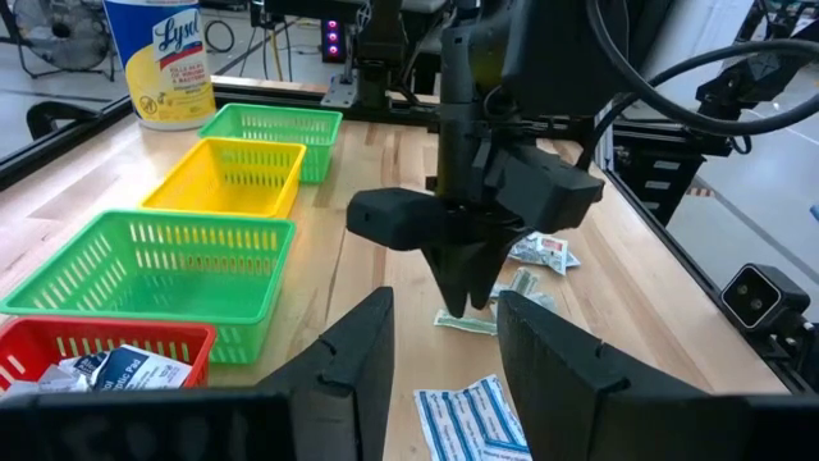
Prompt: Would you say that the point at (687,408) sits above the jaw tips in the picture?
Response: no

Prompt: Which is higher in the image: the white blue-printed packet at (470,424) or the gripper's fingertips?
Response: the gripper's fingertips

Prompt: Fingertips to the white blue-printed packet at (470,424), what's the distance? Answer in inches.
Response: 7.5

